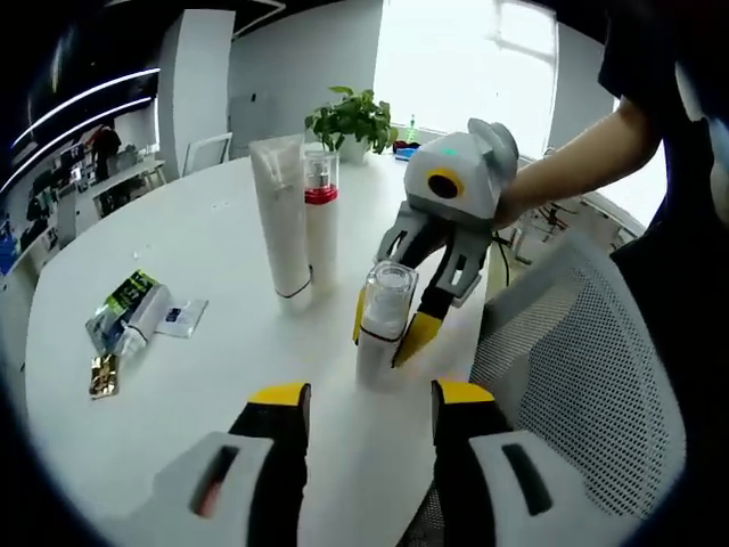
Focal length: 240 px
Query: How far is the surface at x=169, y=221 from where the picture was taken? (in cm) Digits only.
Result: 43.2
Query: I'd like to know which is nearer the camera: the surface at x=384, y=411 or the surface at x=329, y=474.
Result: surface at x=329, y=474
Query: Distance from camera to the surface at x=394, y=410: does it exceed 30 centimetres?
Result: No.
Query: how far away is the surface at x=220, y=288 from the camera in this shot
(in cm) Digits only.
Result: 28.3
